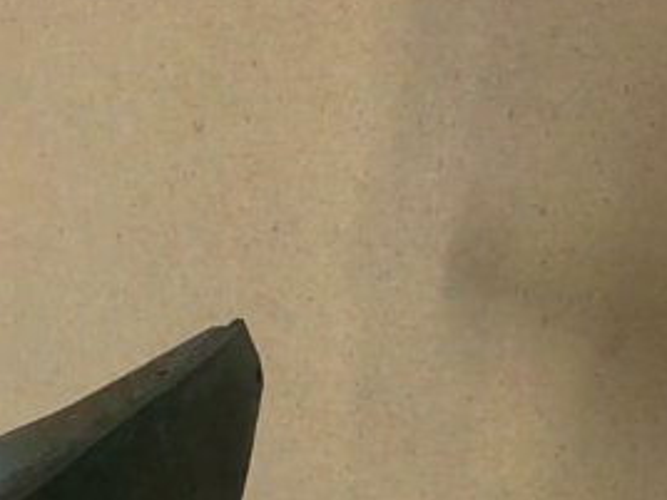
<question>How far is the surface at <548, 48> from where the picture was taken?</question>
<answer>6.2 in</answer>
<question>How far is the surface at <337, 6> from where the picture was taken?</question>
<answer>6.9 in</answer>
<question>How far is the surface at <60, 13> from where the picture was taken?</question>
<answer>8.2 in</answer>
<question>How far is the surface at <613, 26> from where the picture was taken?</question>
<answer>6.0 in</answer>
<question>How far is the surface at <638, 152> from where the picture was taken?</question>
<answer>6.1 in</answer>
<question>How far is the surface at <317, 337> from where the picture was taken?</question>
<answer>7.7 in</answer>
